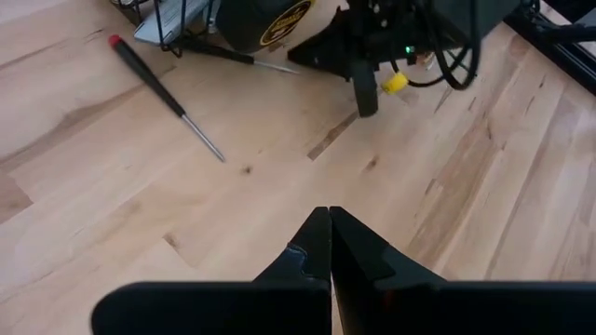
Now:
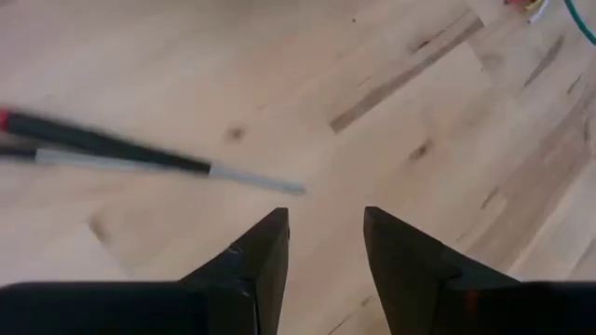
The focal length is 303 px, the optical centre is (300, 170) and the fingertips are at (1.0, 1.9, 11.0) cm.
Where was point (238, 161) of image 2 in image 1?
[252, 188]
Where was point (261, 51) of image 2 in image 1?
[253, 117]
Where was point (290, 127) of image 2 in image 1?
[281, 161]
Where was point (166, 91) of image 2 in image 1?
[198, 151]
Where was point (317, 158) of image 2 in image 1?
[303, 179]
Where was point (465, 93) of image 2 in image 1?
[395, 122]
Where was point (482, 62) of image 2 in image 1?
[403, 100]
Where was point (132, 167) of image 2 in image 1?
[186, 201]
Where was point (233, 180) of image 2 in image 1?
[250, 200]
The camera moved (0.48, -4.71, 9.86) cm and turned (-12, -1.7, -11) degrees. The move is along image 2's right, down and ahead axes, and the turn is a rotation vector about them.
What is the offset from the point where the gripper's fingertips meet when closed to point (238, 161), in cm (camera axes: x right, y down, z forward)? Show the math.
Same point in image 1: (252, 188)
Lens distortion: small
With the camera's turn undone = (252, 188) rotated by (12, 1.7, 11) degrees = (264, 116)
Disparity in y = 116 − 161 = -45 px
Pixels from centre = 116 − 170 = -54 px
Depth = (focal length × move down − pixels from centre × move ahead) / disparity = (303 × (-4.71) − (-54) × 9.86) / (-45) = (-1427.13 − (-532.44)) / (-45) = -894.69 / (-45) = 19.9 cm
Right of the camera = (x − centre x) × depth / focal length = (238 − 300) × 19.9 / 303 = -4.1 cm
Down from the camera = (y − centre y) × depth / focal length = (161 − 170) × 19.9 / 303 = -0.6 cm
From the fingertips = (right, down, depth) − fingertips = (-4.1, -0.6, 19.9) − (1.0, 1.9, 11.0) = (-5.1, -2.5, 8.9) cm
If I closed now, would that point be between the fingertips? no
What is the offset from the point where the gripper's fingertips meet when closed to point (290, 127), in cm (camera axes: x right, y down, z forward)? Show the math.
Same point in image 1: (281, 161)
Lens distortion: small
With the camera's turn undone = (281, 161) rotated by (12, 1.7, 11) degrees = (298, 94)
Disparity in y = 94 − 127 = -33 px
Pixels from centre = 94 − 170 = -76 px
Depth = (focal length × move down − pixels from centre × move ahead) / disparity = (303 × (-4.71) − (-76) × 9.86) / (-33) = (-1427.13 − (-749.36)) / (-33) = -677.77 / (-33) = 20.5 cm
Right of the camera = (x − centre x) × depth / focal length = (290 − 300) × 20.5 / 303 = -0.7 cm
Down from the camera = (y − centre y) × depth / focal length = (127 − 170) × 20.5 / 303 = -2.9 cm
From the fingertips = (right, down, depth) − fingertips = (-0.7, -2.9, 20.5) − (1.0, 1.9, 11.0) = (-1.7, -4.8, 9.5) cm
If I closed now, would that point be between the fingertips? no
